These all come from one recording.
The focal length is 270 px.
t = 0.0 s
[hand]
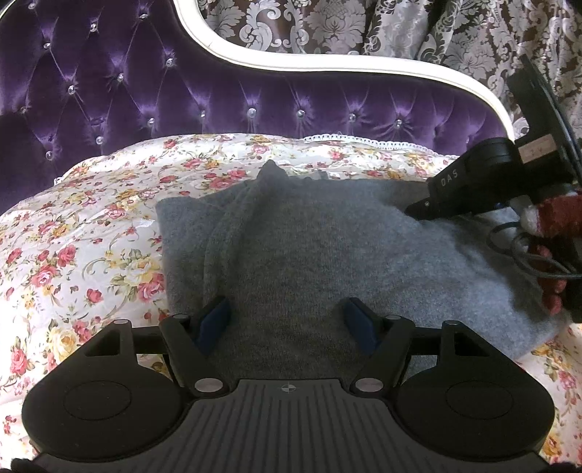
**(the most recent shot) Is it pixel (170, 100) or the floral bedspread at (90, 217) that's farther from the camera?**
pixel (170, 100)

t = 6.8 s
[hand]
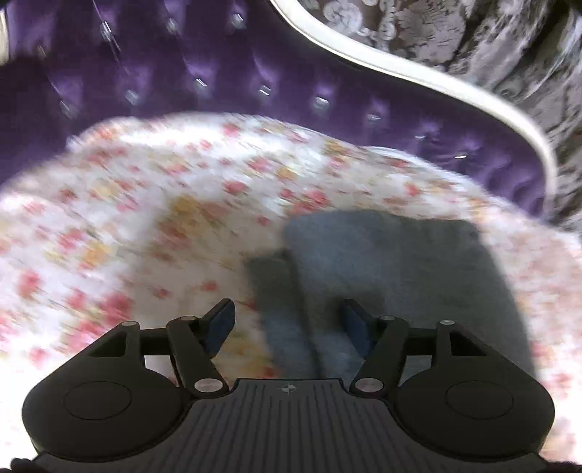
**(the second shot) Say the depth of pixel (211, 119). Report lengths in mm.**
292

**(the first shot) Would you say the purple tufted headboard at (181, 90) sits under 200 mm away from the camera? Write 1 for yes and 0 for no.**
0

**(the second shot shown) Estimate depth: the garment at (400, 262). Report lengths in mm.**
167

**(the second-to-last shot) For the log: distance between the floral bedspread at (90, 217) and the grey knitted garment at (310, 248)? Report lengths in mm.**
210

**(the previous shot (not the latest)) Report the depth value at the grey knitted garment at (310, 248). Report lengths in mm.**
165

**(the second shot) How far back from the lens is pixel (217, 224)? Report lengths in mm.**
203

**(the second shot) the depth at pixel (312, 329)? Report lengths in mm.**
156

